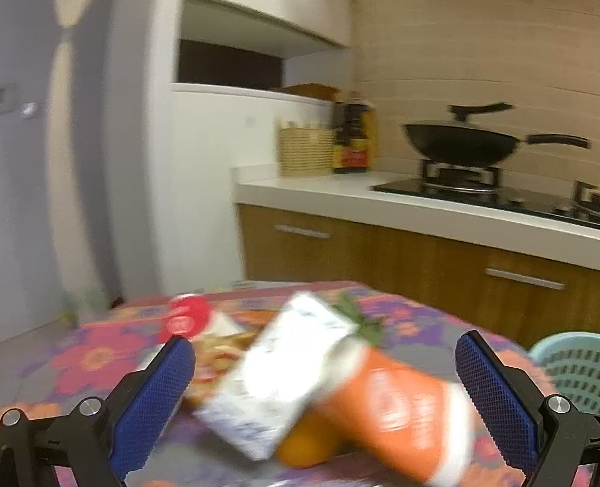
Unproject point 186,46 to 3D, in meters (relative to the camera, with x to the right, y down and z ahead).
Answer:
(-0.402, -0.671, 0.926)

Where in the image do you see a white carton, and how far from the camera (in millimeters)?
(284,377), 226 millimeters

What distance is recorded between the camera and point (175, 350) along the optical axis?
9.9 centimetres

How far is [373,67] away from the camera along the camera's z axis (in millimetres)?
1096

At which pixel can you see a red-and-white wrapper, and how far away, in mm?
(185, 320), 358 mm

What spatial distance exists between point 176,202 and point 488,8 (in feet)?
3.772

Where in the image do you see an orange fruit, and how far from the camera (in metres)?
(308, 440), 0.203 metres

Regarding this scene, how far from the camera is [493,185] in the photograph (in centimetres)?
70.2

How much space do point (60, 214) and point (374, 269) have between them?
854 mm

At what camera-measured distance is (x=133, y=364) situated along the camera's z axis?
1.101ft

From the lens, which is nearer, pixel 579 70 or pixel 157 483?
pixel 157 483

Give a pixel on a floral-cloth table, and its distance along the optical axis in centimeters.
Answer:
(75, 361), 33.3 centimeters

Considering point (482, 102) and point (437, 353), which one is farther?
point (482, 102)

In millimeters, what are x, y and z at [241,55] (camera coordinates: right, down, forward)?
(-251, -762, 1161)

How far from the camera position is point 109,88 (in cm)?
73.4

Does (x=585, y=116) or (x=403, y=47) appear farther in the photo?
(x=403, y=47)

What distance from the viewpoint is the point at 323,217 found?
27.70 inches

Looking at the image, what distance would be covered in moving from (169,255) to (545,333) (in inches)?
31.38

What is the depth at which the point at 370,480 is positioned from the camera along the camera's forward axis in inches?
7.32

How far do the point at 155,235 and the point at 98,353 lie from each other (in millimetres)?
377

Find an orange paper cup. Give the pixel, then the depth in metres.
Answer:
(400, 418), 0.184 metres

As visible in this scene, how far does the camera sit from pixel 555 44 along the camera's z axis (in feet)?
2.140
